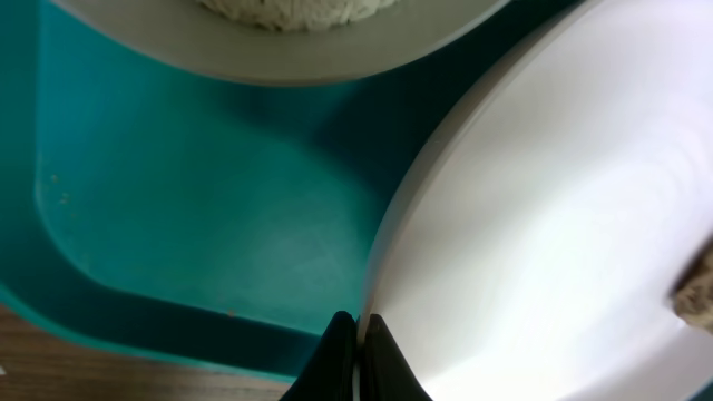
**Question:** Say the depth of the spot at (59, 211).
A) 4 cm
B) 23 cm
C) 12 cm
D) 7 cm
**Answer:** C

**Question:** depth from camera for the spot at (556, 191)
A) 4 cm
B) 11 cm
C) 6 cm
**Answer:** B

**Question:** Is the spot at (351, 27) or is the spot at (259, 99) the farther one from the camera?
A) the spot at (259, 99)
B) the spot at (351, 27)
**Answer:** A

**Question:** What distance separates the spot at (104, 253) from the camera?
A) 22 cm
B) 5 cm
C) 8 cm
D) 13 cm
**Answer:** D

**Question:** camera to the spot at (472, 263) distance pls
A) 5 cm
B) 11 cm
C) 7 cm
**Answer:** B

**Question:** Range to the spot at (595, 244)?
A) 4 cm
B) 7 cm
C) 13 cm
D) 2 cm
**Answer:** C

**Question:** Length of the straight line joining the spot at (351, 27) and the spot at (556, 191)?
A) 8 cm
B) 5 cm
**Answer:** A

